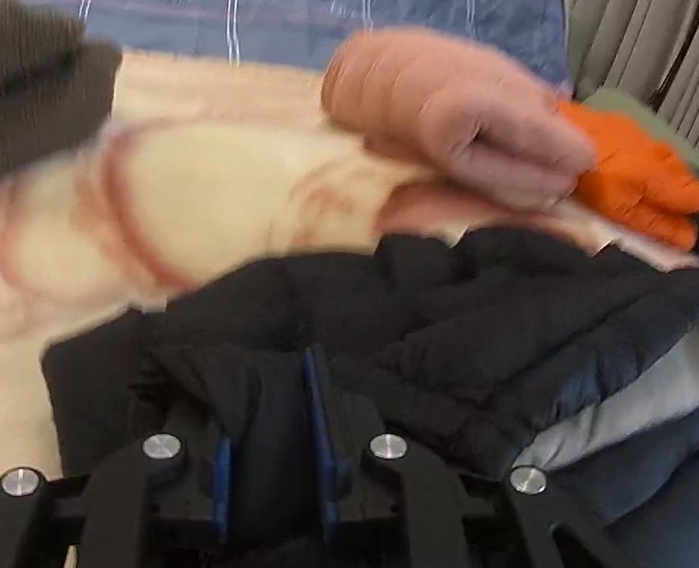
pixel <225, 164> range from camera: 33.9 centimeters
pixel <607, 39> range from camera: 127.1 centimeters
pixel <564, 60> range from camera: 112.9 centimeters
pixel <424, 56> range from camera: 42.5 centimeters
pixel <71, 536> range from camera: 6.3 centimeters
pixel <375, 386> range from camera: 14.1 centimeters
pixel <394, 507> depth: 7.4 centimeters
